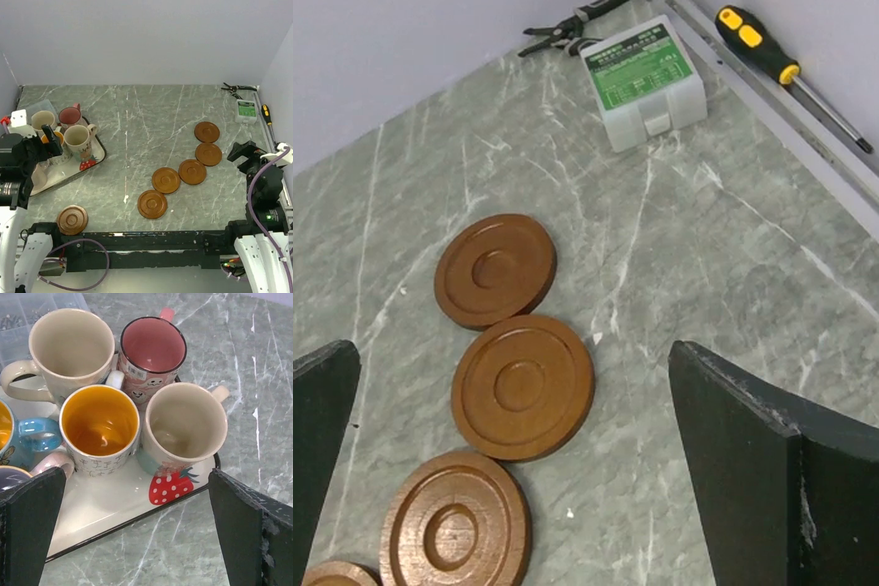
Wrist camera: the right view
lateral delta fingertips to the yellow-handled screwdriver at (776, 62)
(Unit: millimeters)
211 millimeters right to line up with the yellow-handled screwdriver at (776, 62).
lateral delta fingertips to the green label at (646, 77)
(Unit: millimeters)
100 millimeters right to line up with the green label at (646, 77).
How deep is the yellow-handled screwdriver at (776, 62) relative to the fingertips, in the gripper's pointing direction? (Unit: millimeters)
I'd say 360 millimeters.
